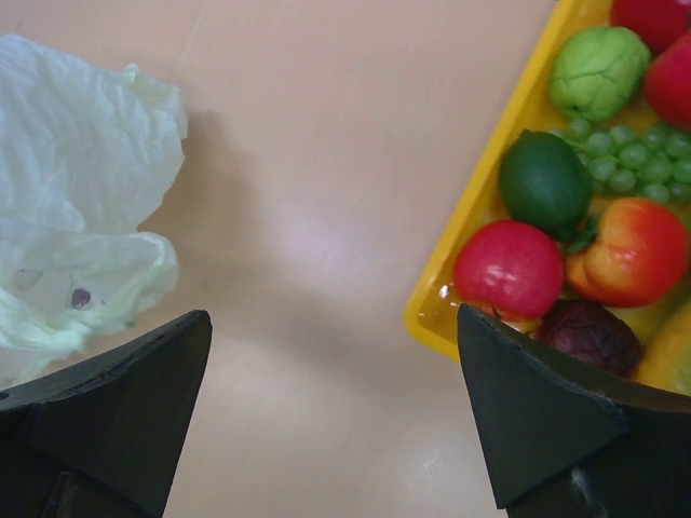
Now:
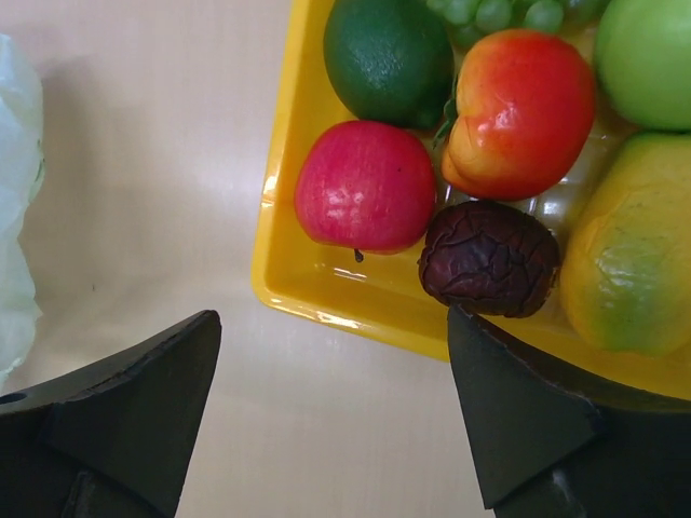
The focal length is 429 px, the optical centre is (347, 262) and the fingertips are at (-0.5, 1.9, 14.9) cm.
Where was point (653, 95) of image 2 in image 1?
out of view
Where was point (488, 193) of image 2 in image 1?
[607, 299]
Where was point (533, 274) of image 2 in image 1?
[629, 361]
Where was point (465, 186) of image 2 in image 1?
[589, 289]
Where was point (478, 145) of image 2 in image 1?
[616, 265]
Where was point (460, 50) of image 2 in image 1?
[597, 197]
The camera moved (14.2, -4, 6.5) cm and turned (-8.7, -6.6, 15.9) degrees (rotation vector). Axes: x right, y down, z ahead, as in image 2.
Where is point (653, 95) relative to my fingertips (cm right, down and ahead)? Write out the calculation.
Match in image 1: out of view, so can't triangulate
Depth ≈ 17.6 cm
Right of the camera ≈ 12.8 cm
Down from the camera ≈ -7.0 cm
Offset = (right, down, depth) - fingertips = (12.8, -7.0, 17.6) - (-0.5, 1.9, 14.9) = (13.3, -8.9, 2.7) cm
Would closing now pinch that exact spot? no
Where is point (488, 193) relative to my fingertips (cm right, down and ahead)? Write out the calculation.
Match in image 1: (607, 299)
Lens distortion: small
Without the rotation = (607, 299) rotated by (8.7, 6.6, -15.9) degrees = (674, 148)
Parallax in x = 674 - 488 = 186 px
Pixels from centre = 674 - 347 = 327 px
Depth = (focal length * move right - pixels from centre * move ahead) / parallax = (429 * 14.2 - 327 * 6.5) / 186 = (6091.8 - 2125.5) / 186 = 3966.3 / 186 = 21.3 cm
Right of the camera = (x - centre x) * depth / focal length = (488 - 347) * 21.3 / 429 = 7.0 cm
Down from the camera = (y - centre y) * depth / focal length = (193 - 262) * 21.3 / 429 = -3.4 cm
Offset = (right, down, depth) - fingertips = (7.0, -3.4, 21.3) - (-0.5, 1.9, 14.9) = (7.5, -5.3, 6.4) cm
Would closing now pinch that exact spot? no
